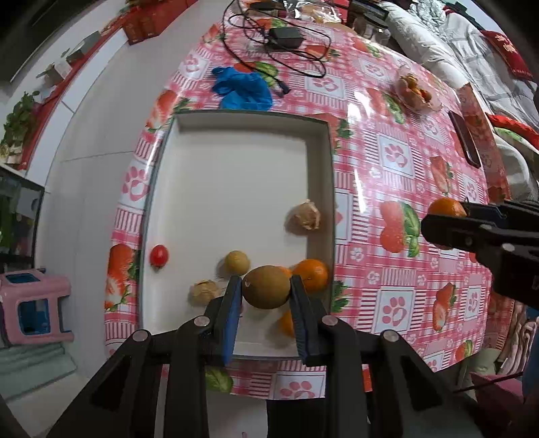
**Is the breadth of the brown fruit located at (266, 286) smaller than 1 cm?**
No

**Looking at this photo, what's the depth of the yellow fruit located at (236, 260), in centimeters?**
21.1 cm

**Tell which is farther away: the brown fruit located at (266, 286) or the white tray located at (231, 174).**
The white tray

